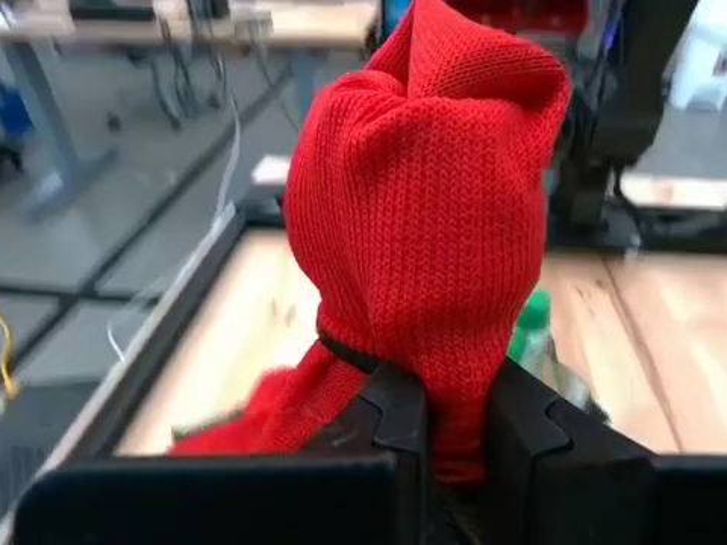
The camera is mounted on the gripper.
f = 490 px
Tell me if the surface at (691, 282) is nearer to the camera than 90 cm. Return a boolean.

True

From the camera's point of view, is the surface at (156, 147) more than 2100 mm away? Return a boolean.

True

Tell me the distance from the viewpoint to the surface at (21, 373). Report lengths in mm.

1538 mm.

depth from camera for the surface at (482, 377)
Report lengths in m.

0.080 m.

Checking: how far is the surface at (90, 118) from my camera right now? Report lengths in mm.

3107 mm.

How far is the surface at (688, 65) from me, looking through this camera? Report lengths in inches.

122.4 in.

